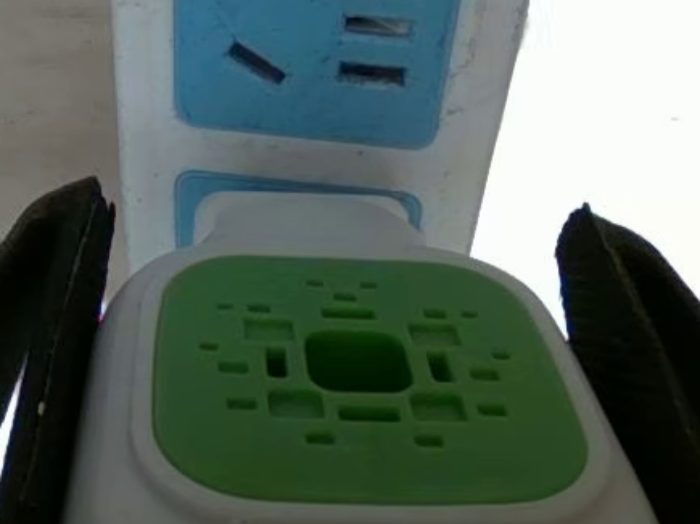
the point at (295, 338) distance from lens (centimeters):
8.9
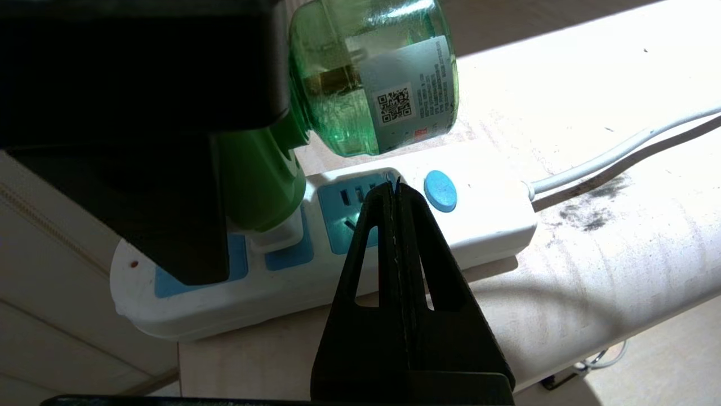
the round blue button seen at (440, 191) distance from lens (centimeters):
17.2
